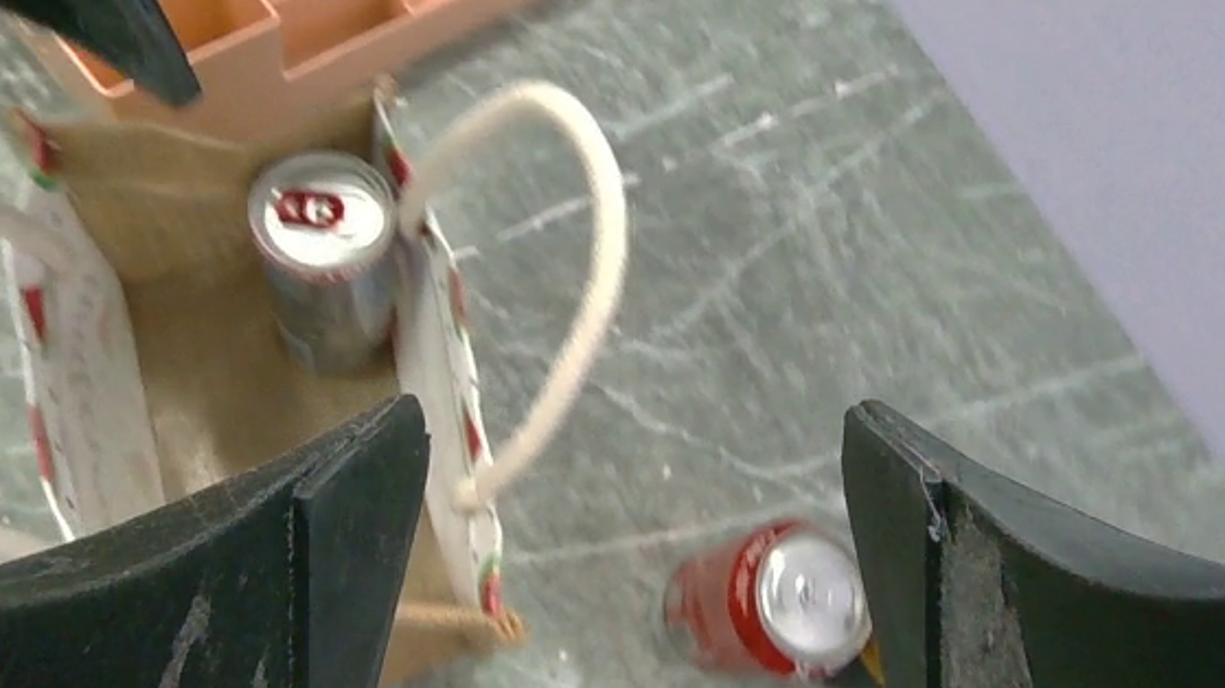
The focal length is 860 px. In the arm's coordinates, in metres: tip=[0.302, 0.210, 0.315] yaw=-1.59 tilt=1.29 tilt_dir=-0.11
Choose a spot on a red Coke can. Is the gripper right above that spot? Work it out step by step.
Red Coke can: pixel (770, 601)
Spot straight below the gripper: (473, 574)
Offset right in the image ~ 0.108 m
Offset up in the image ~ -0.016 m
Image right, in the arm's axes = (cos(yaw), sin(yaw)) = (cos(-1.59), sin(-1.59)) = (-0.019, -1.000)
Image up, in the arm's axes = (-sin(yaw), cos(yaw)) = (1.000, -0.019)
Move = offset right * image right + offset up * image up = 0.108 * (-0.019, -1.000) + (-0.016) * (1.000, -0.019) = (-0.018, -0.108) m
Goal = tip + move = (0.302, 0.210) + (-0.018, -0.108) = (0.284, 0.102) m
Length of the move = sqrt((-0.018)**2 + (-0.108)**2) = 0.109 m
Lined up (within 0.02 m)? 0.109 >= 0.02, so no
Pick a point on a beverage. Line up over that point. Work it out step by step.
Beverage: pixel (323, 211)
Spot straight below the gripper: (473, 574)
Offset right in the image ~ -0.079 m
Offset up in the image ~ 0.117 m
Image right, in the arm's axes = (cos(yaw), sin(yaw)) = (cos(-1.59), sin(-1.59)) = (-0.019, -1.000)
Image up, in the arm's axes = (-sin(yaw), cos(yaw)) = (1.000, -0.019)
Move = offset right * image right + offset up * image up = -0.079 * (-0.019, -1.000) + 0.117 * (1.000, -0.019) = (0.119, 0.077) m
Goal = tip + move = (0.302, 0.210) + (0.119, 0.077) = (0.421, 0.287) m
Length of the move = sqrt(0.119**2 + 0.077**2) = 0.142 m
Lined up before moving (within 0.02 m)? 0.142 >= 0.02, so no
